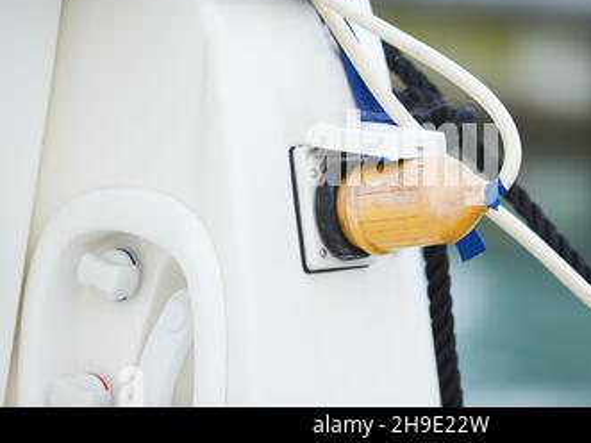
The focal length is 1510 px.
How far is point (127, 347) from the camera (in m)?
1.502
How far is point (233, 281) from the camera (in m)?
1.403
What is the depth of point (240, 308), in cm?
139.9
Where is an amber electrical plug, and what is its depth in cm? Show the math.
Pixel: (409, 204)
Opposite edges: (336, 215), (484, 193)
Apparent size = √((484 − 336)² + (215 − 193)²) = 150 px
Real size ≈ 13.8 cm
Distance from the camera = focal length × real size ÷ apparent size = 1510 × 13.8 ÷ 150 = 138.9 cm
